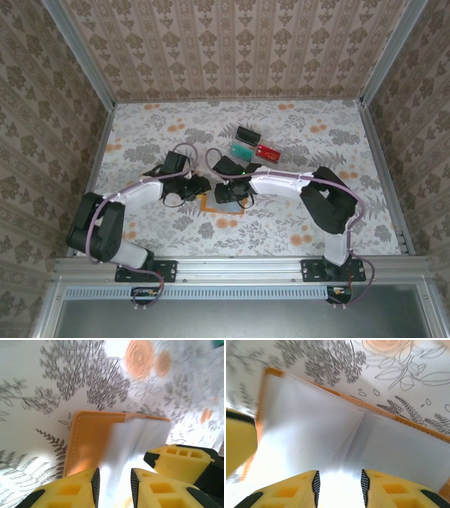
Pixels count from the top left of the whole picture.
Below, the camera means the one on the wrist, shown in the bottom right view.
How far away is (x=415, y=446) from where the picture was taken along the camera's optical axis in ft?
0.307

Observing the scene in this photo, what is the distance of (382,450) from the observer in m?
0.100

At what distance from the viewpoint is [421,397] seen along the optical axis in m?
0.091

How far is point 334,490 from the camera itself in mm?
116

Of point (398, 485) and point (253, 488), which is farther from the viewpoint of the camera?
point (253, 488)

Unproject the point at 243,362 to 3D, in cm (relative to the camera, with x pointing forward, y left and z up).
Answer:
(12.8, 9.1, 5.8)

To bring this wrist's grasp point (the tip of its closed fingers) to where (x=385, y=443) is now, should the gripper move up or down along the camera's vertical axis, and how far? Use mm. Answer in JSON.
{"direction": "up", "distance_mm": 22}

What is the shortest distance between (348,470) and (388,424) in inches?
1.91

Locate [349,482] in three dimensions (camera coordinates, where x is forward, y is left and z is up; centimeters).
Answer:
(11.2, -0.8, -4.8)

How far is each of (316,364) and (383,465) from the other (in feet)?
0.306

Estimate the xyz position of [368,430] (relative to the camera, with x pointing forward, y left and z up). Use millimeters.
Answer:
(101, -22, -5)

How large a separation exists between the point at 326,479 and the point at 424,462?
7.7cm

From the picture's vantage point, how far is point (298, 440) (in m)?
0.123

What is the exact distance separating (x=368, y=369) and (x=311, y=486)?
0.282 ft

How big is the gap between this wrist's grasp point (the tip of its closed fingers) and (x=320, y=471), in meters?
0.032

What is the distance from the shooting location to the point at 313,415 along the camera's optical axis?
114mm

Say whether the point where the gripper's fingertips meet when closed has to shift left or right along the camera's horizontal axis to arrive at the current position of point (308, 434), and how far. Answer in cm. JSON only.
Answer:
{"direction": "left", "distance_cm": 2.8}

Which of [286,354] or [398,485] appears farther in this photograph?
[286,354]

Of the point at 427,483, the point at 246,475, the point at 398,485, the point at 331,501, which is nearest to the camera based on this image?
the point at 398,485

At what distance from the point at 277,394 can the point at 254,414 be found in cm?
3.6

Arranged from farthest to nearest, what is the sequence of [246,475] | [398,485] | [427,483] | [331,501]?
1. [246,475]
2. [331,501]
3. [427,483]
4. [398,485]

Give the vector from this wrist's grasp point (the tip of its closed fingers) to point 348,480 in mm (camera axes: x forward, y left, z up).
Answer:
(19, -6, -11)

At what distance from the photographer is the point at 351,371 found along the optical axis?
10.2cm

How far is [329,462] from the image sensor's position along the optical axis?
0.115 metres

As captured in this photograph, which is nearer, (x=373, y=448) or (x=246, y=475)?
(x=373, y=448)

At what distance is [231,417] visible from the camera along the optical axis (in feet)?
0.273
